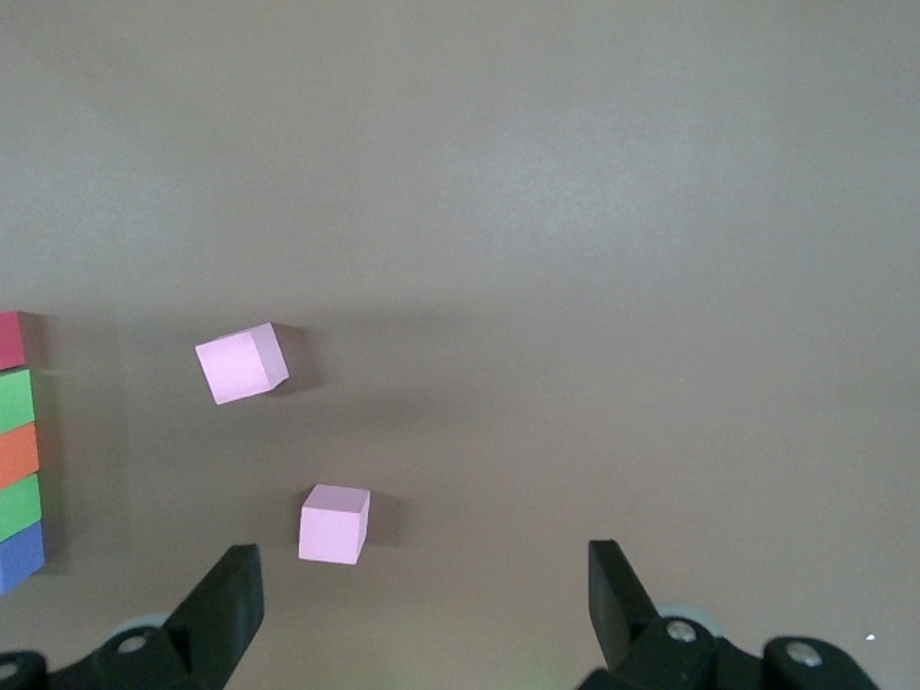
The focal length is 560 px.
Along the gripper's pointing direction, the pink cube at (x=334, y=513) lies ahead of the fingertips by 40 cm.
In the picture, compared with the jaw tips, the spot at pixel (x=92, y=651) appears lower.
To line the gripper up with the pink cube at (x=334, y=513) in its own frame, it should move 12 cm left and 16 cm down.
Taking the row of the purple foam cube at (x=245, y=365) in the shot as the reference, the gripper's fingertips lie below it.
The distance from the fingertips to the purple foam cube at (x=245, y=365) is 44 cm.
